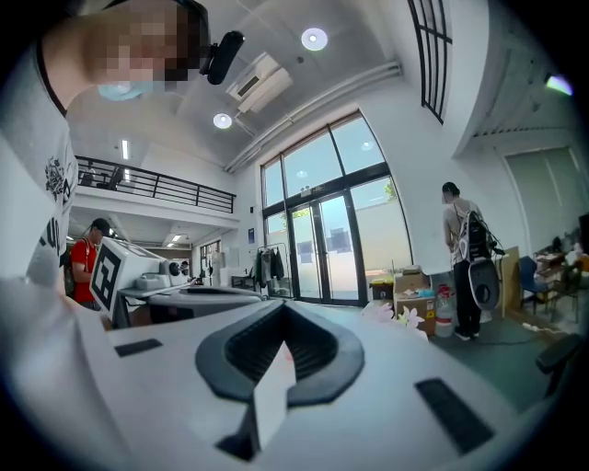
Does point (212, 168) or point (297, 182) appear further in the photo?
point (212, 168)

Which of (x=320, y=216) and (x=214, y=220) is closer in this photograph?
(x=320, y=216)

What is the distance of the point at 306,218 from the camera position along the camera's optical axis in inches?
125.23

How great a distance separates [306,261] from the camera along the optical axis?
3085mm

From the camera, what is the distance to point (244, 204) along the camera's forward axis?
13.943 ft

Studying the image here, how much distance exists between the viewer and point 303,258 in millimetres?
3146

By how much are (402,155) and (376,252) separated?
1.747 metres

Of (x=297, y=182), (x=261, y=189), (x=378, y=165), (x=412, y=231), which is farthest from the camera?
(x=261, y=189)

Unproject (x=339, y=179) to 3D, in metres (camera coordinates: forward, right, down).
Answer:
(2.678, 1.087, -1.144)

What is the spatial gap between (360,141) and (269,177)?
2.684m

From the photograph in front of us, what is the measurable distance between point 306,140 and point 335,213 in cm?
219.6

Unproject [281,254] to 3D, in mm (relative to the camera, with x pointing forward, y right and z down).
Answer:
(3430, -139, 485)

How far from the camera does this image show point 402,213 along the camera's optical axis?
6.417 ft

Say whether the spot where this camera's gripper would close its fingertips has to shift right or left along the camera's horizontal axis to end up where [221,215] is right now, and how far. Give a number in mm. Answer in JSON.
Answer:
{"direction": "left", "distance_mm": 1958}

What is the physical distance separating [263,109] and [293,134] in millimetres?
1260

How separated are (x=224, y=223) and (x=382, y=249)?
13.430 ft

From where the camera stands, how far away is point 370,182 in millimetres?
2354

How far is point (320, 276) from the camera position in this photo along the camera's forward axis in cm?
283.2

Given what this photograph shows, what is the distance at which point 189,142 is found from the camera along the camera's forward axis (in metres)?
3.355

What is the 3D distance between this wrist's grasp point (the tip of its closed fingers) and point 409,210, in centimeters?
250.3

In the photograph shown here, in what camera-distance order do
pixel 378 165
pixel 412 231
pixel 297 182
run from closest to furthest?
pixel 412 231, pixel 378 165, pixel 297 182

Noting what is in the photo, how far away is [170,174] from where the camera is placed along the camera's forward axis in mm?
3060

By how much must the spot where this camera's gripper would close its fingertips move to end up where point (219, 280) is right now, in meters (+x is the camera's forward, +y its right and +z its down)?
(4.073, -2.182, 1.425)

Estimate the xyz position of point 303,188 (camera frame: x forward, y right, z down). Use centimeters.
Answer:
(325.6, 39.9, -113.2)

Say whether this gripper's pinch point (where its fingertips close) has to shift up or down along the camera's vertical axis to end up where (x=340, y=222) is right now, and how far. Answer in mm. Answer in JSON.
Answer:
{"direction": "up", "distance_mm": 309}

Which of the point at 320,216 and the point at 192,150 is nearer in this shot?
the point at 320,216

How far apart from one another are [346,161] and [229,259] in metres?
4.105
